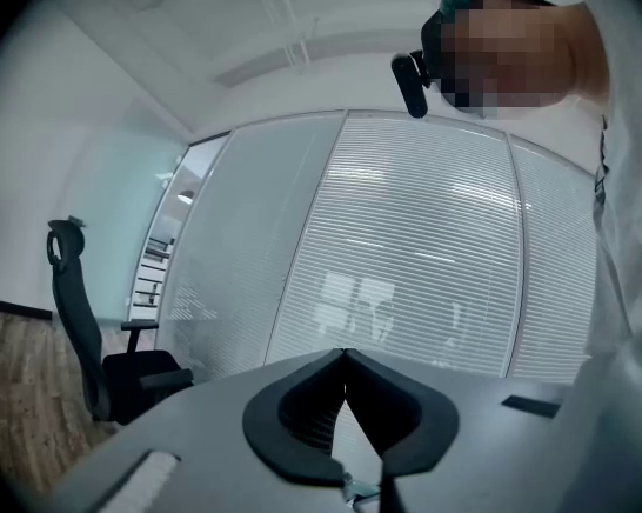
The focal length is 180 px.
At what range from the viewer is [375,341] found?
2.186 feet

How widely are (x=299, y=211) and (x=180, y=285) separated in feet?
3.455

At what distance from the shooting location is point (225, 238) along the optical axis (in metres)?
1.095

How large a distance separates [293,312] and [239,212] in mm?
745

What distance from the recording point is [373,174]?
0.876 meters

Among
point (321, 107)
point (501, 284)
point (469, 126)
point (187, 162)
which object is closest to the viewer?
point (501, 284)

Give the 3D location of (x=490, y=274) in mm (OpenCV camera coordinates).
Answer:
(735, 73, 570)

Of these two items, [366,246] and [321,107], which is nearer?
[366,246]

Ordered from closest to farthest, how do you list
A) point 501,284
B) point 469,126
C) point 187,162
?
point 501,284 → point 469,126 → point 187,162

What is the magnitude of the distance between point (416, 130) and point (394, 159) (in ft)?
1.003

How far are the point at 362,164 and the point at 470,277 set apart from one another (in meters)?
0.796

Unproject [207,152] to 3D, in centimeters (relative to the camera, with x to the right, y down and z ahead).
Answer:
(-136.5, -123.5, 179.1)

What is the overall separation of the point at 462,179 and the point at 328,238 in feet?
2.524

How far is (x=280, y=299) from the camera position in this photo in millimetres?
856

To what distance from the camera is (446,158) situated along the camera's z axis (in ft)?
2.521

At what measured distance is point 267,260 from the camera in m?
0.938

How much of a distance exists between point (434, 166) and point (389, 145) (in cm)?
28.9

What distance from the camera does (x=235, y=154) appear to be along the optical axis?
1335mm

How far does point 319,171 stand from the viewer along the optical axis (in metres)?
0.992

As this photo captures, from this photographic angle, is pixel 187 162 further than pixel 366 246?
Yes

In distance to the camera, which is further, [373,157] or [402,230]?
[373,157]

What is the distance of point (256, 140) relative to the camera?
1.295 metres

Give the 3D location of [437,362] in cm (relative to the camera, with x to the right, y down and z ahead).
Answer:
(46.7, 43.4, 55.8)
